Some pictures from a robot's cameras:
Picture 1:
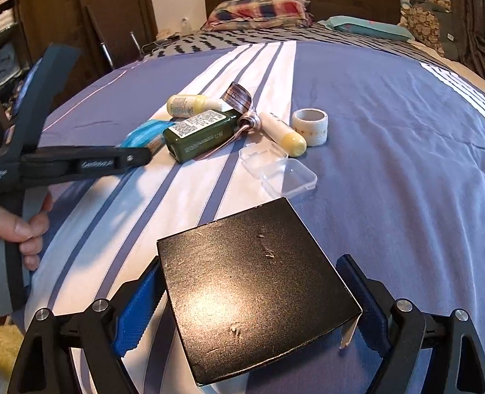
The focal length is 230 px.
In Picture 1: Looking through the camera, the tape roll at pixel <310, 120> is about 20 cm away.
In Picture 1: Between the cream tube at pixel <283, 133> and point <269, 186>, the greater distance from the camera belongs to the cream tube at pixel <283, 133>.
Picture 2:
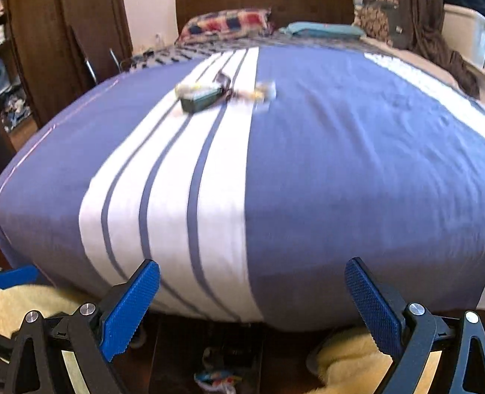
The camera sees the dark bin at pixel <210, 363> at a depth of 47 cm.
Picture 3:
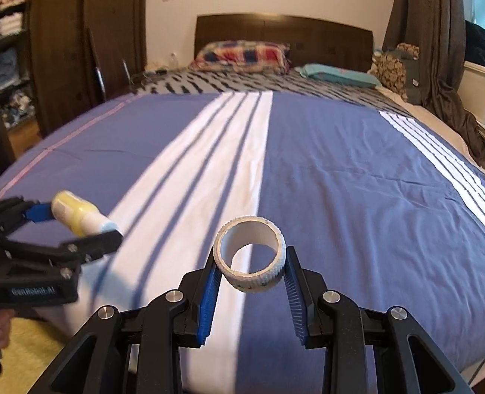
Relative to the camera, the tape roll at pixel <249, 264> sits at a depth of 22 cm.
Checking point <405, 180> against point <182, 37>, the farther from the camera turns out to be point <182, 37>.
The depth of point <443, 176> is 39 cm.
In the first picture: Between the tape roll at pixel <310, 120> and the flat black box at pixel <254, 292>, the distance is 17 cm.
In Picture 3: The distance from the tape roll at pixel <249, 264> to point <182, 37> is 216 cm.
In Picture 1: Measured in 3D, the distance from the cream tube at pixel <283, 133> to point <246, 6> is 141 cm.
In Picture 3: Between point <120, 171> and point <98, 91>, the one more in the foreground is point <120, 171>.
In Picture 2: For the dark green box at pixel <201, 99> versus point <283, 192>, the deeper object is the dark green box at pixel <201, 99>.
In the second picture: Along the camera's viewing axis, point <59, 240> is 24 cm out.
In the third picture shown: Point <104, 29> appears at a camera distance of 117 cm.
